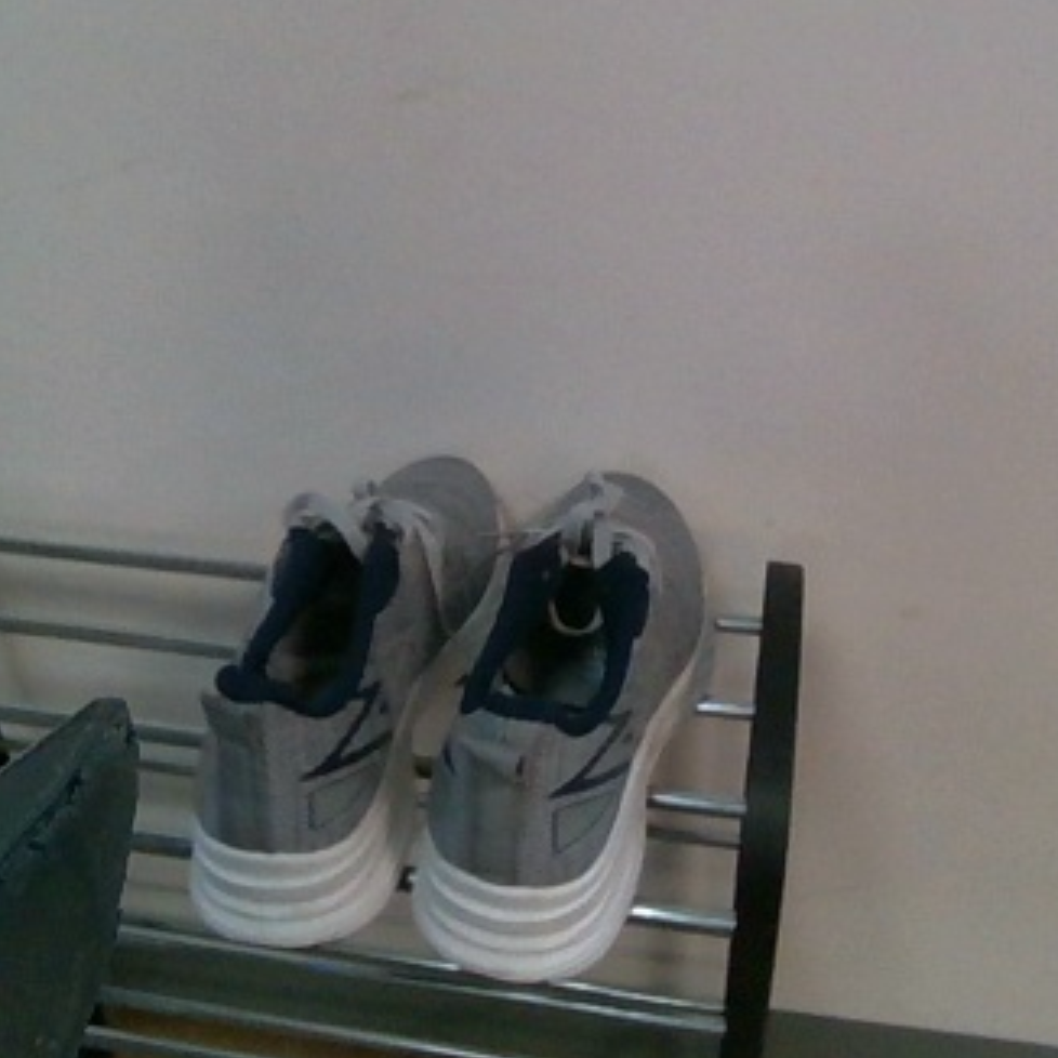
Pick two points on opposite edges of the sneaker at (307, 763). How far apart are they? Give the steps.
Actual span ≈ 20.5 cm
Opposite edges: (255, 941), (394, 474)
Apparent span = √((394 - 255)² + (941 - 474)²) = 487 px
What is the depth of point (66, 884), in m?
0.086
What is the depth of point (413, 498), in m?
0.568
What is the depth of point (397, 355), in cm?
61.4
